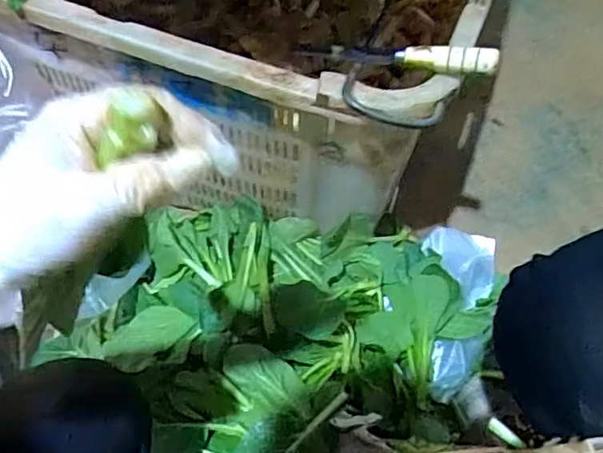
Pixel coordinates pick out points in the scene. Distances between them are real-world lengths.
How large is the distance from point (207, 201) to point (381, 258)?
25.6 centimetres

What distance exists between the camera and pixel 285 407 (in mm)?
614

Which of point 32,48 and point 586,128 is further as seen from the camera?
point 586,128

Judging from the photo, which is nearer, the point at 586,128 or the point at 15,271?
the point at 15,271

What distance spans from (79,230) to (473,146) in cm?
83.8

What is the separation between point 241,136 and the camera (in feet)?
2.155

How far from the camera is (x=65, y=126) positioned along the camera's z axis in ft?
0.817

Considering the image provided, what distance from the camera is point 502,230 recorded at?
34.82 inches

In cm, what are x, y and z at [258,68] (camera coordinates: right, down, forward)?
(-4.1, -15.0, 55.2)

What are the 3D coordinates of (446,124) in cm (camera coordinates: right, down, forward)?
(25.0, -17.6, 100.1)

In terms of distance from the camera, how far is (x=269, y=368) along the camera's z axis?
62.9cm

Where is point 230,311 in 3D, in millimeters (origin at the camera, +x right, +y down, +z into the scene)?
(-83, 100, 682)

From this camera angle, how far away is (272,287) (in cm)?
69.0

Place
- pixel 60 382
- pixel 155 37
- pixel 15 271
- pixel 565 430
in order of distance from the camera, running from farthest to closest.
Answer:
pixel 155 37
pixel 60 382
pixel 565 430
pixel 15 271

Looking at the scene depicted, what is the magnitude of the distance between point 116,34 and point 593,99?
2.802 ft

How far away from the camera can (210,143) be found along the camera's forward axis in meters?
0.265

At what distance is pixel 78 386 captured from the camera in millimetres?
459

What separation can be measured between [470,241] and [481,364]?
0.203 meters

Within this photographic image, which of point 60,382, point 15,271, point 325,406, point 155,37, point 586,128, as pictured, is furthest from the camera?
point 586,128

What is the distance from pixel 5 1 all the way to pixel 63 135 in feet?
1.419

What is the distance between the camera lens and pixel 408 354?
69.2 centimetres

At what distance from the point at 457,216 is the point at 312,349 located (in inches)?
14.24

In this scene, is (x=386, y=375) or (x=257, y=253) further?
(x=257, y=253)
